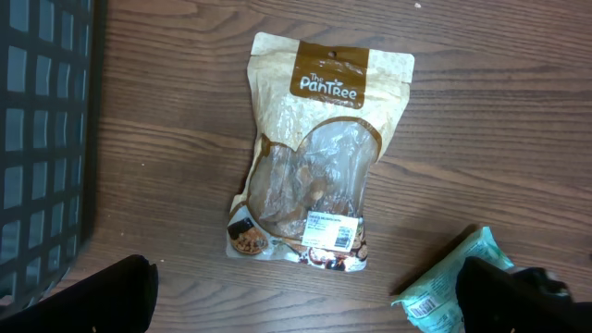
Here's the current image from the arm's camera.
how much further does the gripper need to advance to be level with the brown snack bag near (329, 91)
I need it in cm. Tell me briefly. 21.1 cm in the pointing direction.
In this image, is the white barcode label near (422, 308) less than 19 cm from the tips of the fingers? True or false? False
Which horizontal and vertical shift centers the end effector on the brown snack bag, in cm? Tell me briefly. Adjust 2.8 cm right and 1.3 cm up.
